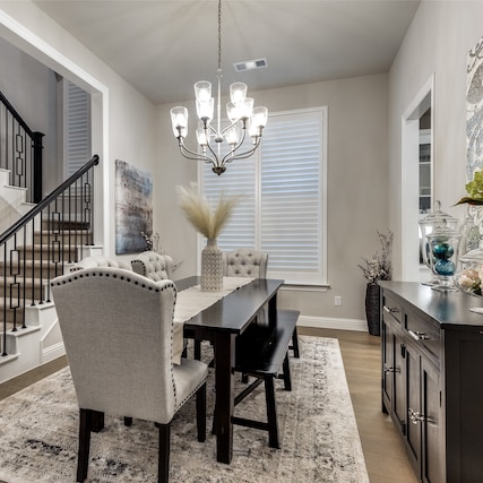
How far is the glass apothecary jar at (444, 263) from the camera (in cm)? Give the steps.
Edges: (443, 225), (440, 291)
Actual size: about 35.5 cm
Apparent size = sqrt((443 - 440)^2 + (291 - 225)^2) = 66 px
Focal length: about 370 px
Distance = focal length * actual size / apparent size = 370 * 35.5 / 66 = 199.0 cm
